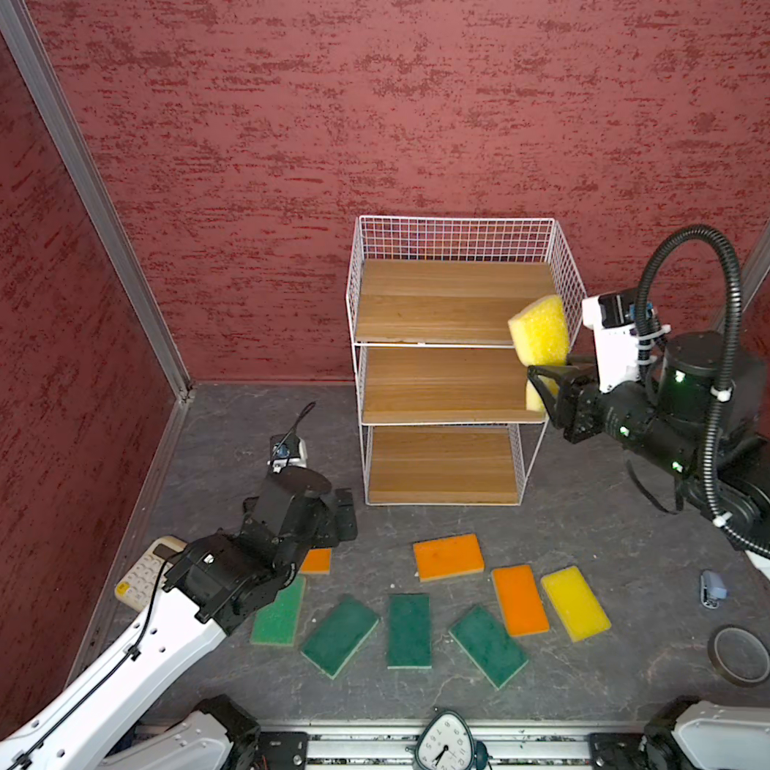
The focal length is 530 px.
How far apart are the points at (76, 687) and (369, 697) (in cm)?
48.3
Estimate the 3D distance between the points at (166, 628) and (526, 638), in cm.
59.7
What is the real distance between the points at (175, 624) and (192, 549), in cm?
7.0
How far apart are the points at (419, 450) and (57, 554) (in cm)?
66.0
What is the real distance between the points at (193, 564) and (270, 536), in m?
0.07
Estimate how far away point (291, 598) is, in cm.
90.5
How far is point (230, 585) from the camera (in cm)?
48.0
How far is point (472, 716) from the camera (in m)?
0.81
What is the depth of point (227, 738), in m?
0.64
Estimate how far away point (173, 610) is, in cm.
47.1
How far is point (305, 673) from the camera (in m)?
0.84
